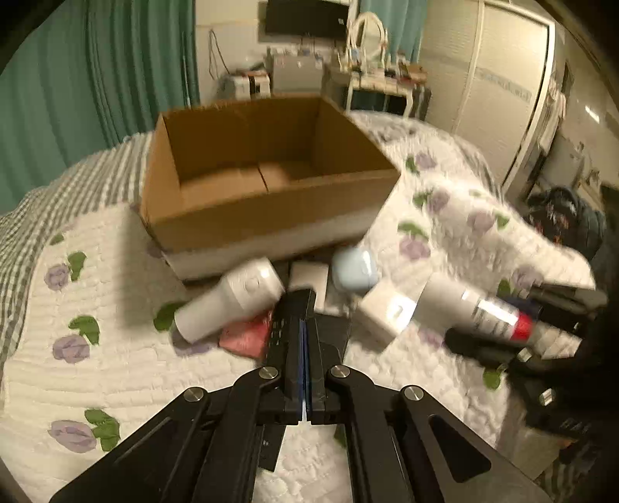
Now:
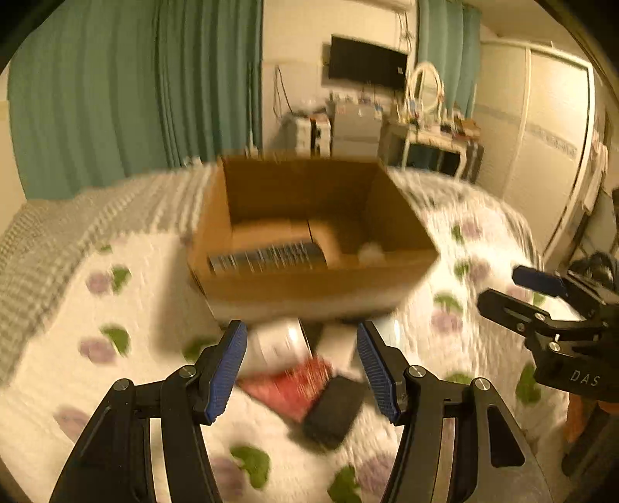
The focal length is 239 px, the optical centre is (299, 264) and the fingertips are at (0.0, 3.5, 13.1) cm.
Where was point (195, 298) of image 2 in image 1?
[154, 264]
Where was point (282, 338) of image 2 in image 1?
[254, 277]
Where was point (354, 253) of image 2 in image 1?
[311, 180]
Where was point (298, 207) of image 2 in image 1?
[246, 156]
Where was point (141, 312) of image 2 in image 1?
[104, 293]
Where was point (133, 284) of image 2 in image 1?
[90, 265]
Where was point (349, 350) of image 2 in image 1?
[323, 286]
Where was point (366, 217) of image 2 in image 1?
[317, 154]
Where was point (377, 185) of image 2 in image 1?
[323, 120]
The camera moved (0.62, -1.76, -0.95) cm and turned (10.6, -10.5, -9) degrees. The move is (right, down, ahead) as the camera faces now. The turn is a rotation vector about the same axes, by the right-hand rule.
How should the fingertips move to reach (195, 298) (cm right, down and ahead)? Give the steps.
In image 1: (154, 264)
Lens distortion: too large to triangulate
Depth by eye ≈ 25.9 cm
Right of the camera ≈ -12.3 cm
Down from the camera ≈ 4.0 cm
Offset = (right, down, depth) - fingertips = (-12.3, 4.0, 25.9) - (0.0, 3.5, 13.1) = (-12.3, 0.5, 12.8) cm
Between the fingers? no
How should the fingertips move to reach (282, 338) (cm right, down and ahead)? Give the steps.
In image 1: (254, 277)
Lens distortion: too large to triangulate
Depth by eye ≈ 19.0 cm
Right of the camera ≈ -1.4 cm
Down from the camera ≈ 6.1 cm
Offset = (right, down, depth) - fingertips = (-1.4, 6.1, 19.0) - (0.0, 3.5, 13.1) = (-1.4, 2.6, 5.9) cm
Between the fingers? no
